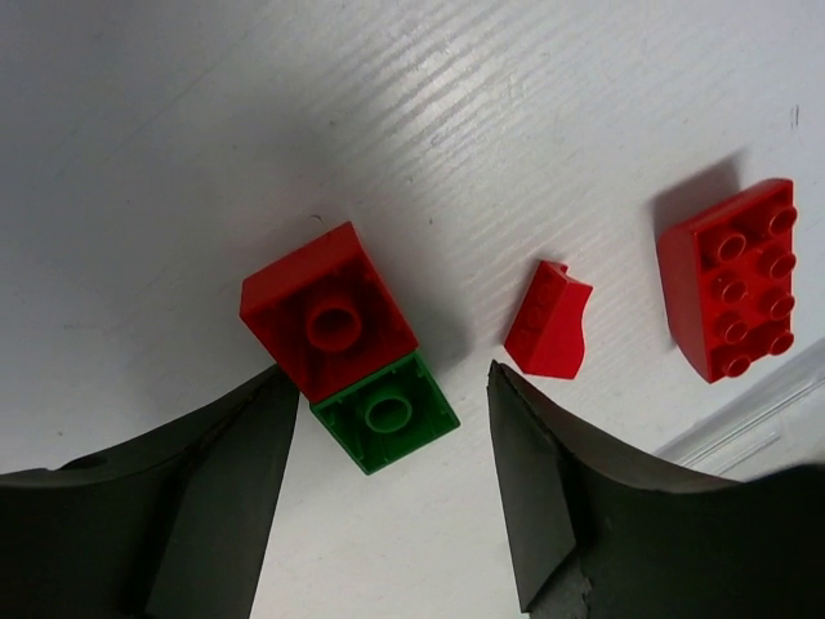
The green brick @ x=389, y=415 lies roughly 13 mm from the fingertips.
